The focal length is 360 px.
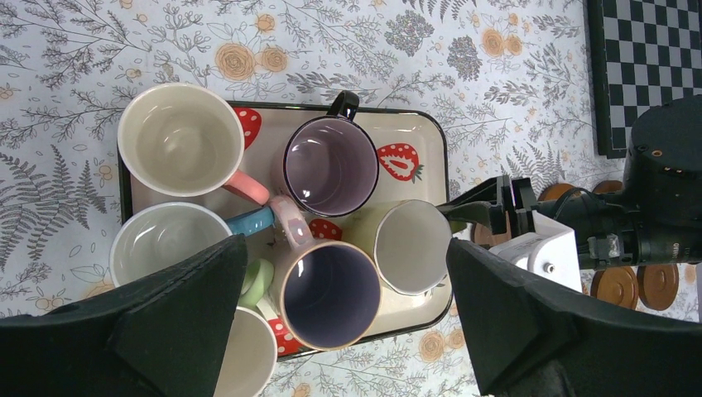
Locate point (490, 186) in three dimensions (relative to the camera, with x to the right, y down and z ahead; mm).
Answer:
(128, -15, 329)

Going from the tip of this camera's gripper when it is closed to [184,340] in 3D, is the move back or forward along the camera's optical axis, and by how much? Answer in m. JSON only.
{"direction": "back", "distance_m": 0.057}

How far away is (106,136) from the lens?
323mm

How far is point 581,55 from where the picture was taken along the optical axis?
57.8 centimetres

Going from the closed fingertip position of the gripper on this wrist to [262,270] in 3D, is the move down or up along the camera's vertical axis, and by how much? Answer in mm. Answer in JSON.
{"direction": "down", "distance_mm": 37}

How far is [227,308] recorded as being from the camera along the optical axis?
12.4cm

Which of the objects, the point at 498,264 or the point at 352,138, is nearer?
the point at 498,264

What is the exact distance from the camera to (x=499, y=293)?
10.0 centimetres

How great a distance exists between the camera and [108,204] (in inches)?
12.75

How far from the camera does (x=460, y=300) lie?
132 mm

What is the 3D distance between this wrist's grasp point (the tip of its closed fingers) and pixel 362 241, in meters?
0.18

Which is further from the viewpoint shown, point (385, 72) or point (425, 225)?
point (385, 72)

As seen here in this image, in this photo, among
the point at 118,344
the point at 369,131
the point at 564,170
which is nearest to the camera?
the point at 118,344

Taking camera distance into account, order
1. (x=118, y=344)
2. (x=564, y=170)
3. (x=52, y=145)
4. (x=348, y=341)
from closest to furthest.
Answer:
(x=118, y=344)
(x=348, y=341)
(x=52, y=145)
(x=564, y=170)

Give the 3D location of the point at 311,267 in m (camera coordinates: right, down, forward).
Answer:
(-0.044, 0.070, 0.383)

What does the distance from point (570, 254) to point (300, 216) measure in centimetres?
19.4

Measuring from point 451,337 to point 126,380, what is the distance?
464mm

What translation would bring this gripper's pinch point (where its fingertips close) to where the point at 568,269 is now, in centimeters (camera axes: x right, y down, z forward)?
(12.9, 2.1, 5.8)

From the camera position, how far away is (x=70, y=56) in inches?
12.35

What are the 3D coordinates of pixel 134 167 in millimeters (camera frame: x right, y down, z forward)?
(-152, -24, 246)

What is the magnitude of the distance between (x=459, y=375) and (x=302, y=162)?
1.154 ft

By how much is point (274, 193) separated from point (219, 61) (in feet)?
0.48

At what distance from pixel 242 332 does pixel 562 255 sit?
0.772 ft

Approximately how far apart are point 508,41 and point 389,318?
426mm

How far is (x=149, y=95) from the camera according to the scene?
246 mm

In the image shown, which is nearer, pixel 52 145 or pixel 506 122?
pixel 52 145

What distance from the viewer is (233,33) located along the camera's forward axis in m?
0.37
